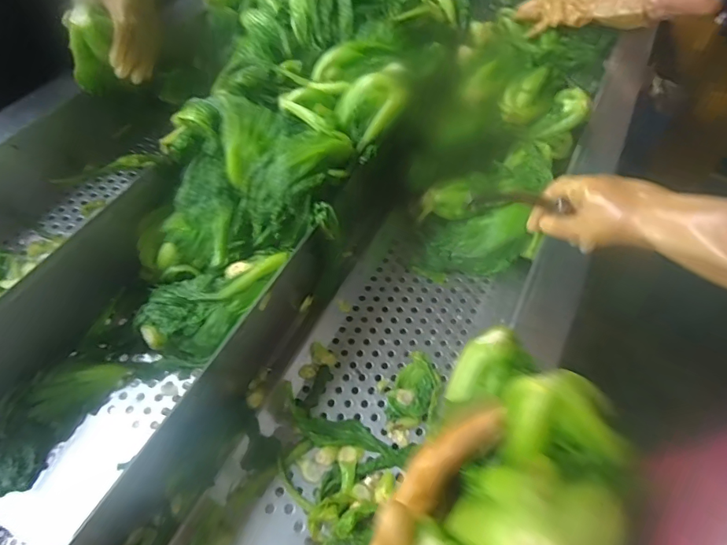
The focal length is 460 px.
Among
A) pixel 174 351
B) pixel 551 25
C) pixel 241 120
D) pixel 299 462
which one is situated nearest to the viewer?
pixel 299 462

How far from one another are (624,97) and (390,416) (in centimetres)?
87.2

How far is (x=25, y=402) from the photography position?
1.845ft

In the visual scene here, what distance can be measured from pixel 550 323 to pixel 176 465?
1.754 ft

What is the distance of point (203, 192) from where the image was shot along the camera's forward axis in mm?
652

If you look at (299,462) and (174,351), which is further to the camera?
(174,351)

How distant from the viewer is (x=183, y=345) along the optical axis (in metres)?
0.60

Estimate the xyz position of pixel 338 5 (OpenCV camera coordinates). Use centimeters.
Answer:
(-4.3, -46.8, 80.3)

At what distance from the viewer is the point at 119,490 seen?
477mm

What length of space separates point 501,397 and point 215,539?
0.39 meters

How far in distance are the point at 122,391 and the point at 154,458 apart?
0.15 meters

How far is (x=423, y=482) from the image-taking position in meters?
0.27

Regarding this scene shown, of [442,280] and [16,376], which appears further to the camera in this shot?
[442,280]

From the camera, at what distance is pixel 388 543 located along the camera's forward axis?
229mm

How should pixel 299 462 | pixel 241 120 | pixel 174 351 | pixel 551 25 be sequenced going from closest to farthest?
1. pixel 299 462
2. pixel 174 351
3. pixel 241 120
4. pixel 551 25

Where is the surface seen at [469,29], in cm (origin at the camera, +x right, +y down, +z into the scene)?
(20.1, -46.1, 87.0)

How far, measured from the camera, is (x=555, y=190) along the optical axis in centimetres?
50.2

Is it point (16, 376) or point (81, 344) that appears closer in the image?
point (16, 376)

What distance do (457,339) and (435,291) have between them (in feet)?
0.29

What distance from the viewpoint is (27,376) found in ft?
1.87

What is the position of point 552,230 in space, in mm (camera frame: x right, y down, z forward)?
(213, -47, 517)

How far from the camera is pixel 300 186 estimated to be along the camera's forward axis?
58.1 cm

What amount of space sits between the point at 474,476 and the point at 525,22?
1.10m
